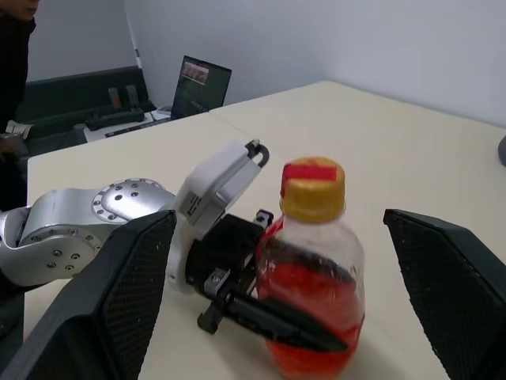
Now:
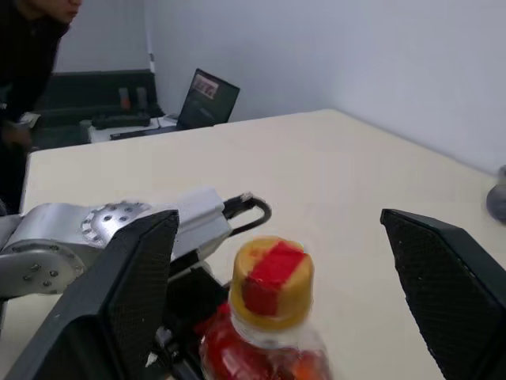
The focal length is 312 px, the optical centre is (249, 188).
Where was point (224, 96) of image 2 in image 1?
[216, 81]
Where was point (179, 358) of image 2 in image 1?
moved
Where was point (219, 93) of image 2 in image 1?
[210, 78]
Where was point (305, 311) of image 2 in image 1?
moved
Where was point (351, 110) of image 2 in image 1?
[347, 79]
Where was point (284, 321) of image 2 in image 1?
moved
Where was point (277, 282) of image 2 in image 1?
moved
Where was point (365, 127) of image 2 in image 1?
[364, 94]
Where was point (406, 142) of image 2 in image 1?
[408, 103]
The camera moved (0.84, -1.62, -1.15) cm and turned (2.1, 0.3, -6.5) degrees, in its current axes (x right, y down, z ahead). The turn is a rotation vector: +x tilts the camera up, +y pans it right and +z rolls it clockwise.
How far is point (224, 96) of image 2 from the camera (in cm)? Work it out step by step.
Same point in image 1: (216, 81)
Lens distortion: small
With the camera's turn undone = (216, 81) rotated by (-2.1, -0.3, 6.5) degrees = (226, 90)
Disparity in y = 90 - 96 = -6 px, too small to triangulate
Estimated depth ≈ 99.5 cm
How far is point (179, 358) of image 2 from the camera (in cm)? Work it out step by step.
Same point in image 1: it moved, so can't triangulate
Estimated depth ≈ 16.6 cm
